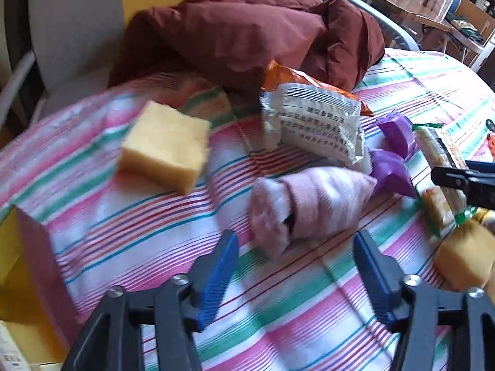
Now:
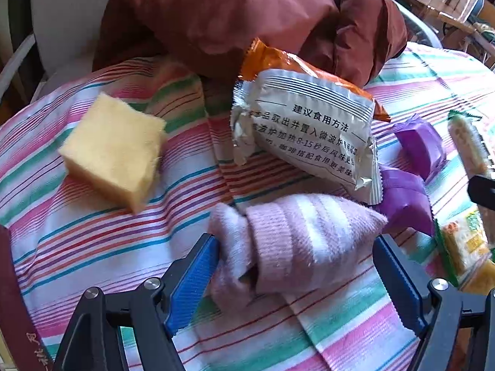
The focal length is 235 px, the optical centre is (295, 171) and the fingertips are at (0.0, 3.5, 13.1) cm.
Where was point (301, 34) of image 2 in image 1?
[302, 53]
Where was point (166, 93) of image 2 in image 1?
[197, 102]
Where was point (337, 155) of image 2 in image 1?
[338, 139]
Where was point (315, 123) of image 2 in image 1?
[322, 119]
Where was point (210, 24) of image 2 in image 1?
[233, 47]
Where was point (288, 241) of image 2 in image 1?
[314, 193]
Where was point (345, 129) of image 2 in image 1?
[342, 121]
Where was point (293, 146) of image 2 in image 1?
[309, 134]
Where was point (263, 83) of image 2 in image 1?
[284, 93]
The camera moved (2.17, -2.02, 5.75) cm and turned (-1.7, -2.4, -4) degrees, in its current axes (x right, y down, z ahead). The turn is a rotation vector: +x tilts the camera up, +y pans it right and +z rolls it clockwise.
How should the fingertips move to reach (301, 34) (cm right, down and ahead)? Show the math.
In image 1: (302, 53)
Lens distortion: significant, but it mostly cancels in the depth
With the camera's turn undone = (302, 53) rotated by (1.7, 2.4, 4) degrees = (321, 45)
Parallax in x = 321 − 301 = 20 px
Pixels from centre = 321 − 295 = 26 px
Depth = (focal length × move right − pixels from centre × move ahead) ÷ parallax = (235 × 2.17 − 26 × 5.75) ÷ 20 = (509.95 − 149.5) ÷ 20 = 360.45 ÷ 20 = 18.0 cm
Right of the camera ≈ 0.5 cm
Down from the camera ≈ -12.0 cm
Offset = (right, down, depth) − fingertips = (0.5, -12.0, 18.0) − (0.0, 3.5, 13.1) = (0.5, -15.5, 4.9) cm
If I closed now, would that point be between the fingertips? no
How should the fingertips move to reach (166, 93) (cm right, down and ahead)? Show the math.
In image 1: (197, 102)
Lens distortion: too large to triangulate
Estimated depth ≈ 18.2 cm
Right of the camera ≈ -11.7 cm
Down from the camera ≈ -7.2 cm
Offset = (right, down, depth) − fingertips = (-11.7, -7.2, 18.2) − (0.0, 3.5, 13.1) = (-11.7, -10.7, 5.1) cm
If I closed now, would that point be between the fingertips? no
